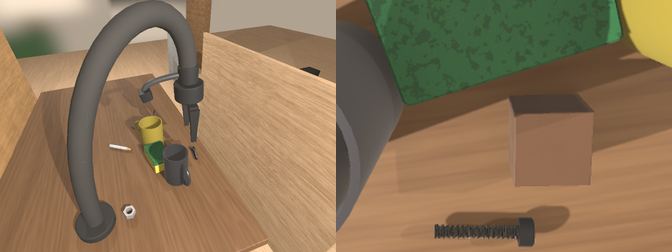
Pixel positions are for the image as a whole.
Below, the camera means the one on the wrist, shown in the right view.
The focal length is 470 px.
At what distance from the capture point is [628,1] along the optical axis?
17.9cm

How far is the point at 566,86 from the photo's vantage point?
235mm

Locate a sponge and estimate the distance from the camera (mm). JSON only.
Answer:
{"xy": [488, 1], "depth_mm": 183}

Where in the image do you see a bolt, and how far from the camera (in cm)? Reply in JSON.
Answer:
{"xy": [502, 230], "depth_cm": 24.5}

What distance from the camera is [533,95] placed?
9.18 inches

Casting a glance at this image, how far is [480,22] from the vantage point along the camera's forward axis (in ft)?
0.607

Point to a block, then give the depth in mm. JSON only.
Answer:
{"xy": [550, 140], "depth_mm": 206}

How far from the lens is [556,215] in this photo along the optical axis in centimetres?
25.5

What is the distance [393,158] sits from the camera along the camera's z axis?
9.43 inches
